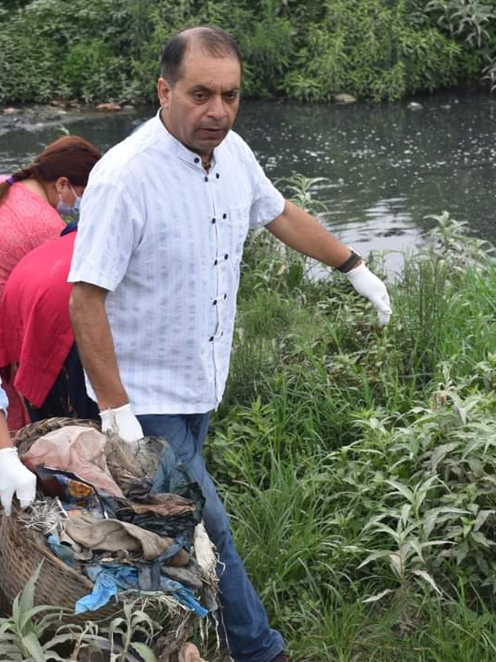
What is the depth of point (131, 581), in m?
2.54
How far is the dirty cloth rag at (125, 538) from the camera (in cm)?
258.4
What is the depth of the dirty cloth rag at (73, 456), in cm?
283.0
